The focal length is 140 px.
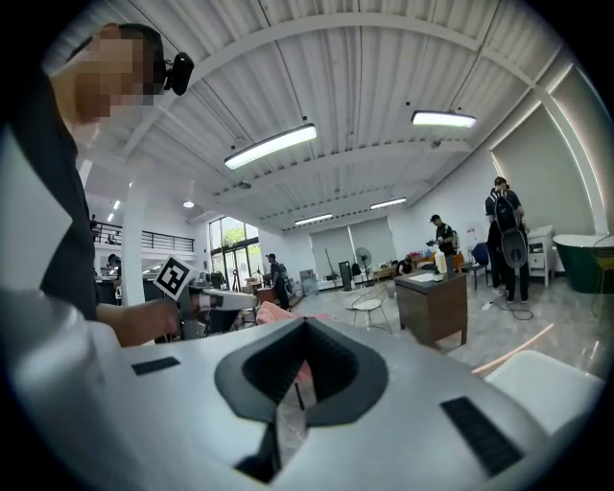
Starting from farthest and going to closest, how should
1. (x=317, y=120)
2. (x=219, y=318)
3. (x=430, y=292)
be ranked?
(x=317, y=120) → (x=430, y=292) → (x=219, y=318)

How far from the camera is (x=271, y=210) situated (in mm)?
4059

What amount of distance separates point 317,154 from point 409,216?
14.472 ft

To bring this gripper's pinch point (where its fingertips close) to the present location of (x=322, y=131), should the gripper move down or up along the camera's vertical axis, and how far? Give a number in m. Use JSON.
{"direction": "up", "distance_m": 1.700}

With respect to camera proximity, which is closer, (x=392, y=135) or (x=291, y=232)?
(x=392, y=135)

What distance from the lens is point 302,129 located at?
4.394 ft

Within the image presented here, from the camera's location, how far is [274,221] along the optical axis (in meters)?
4.584

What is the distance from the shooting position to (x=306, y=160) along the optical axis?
233.2cm

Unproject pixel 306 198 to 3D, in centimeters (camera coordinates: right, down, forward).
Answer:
(-9.9, -129.8, 384.4)

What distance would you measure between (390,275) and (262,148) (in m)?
5.710

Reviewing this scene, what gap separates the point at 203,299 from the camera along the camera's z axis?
22.0 cm

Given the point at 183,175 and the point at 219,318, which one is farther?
the point at 183,175

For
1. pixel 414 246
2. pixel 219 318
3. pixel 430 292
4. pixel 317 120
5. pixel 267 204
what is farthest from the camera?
pixel 414 246

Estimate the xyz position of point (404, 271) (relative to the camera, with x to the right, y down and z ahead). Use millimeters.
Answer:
(3252, 878, 4468)

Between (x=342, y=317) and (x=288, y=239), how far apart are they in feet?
11.041

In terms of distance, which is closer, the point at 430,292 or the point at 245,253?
the point at 430,292

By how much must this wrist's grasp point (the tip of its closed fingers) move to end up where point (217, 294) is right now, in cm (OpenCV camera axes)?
(-16.0, 3.4, 12.2)

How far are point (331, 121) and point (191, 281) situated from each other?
2285 millimetres

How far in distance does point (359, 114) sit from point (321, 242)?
4.011 meters

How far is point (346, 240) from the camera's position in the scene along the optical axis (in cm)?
508.3

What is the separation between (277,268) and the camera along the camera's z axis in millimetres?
3872

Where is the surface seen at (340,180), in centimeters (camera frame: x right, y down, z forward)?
(71.0, -156.1, 323.2)

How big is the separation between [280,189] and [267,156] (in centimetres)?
107.3

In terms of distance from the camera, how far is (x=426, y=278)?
1.296 metres

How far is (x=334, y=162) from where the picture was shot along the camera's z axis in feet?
7.463

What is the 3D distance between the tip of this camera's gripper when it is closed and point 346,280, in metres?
5.480

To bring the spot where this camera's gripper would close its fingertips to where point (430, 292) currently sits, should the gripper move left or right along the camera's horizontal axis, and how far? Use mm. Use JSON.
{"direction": "right", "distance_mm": 1051}
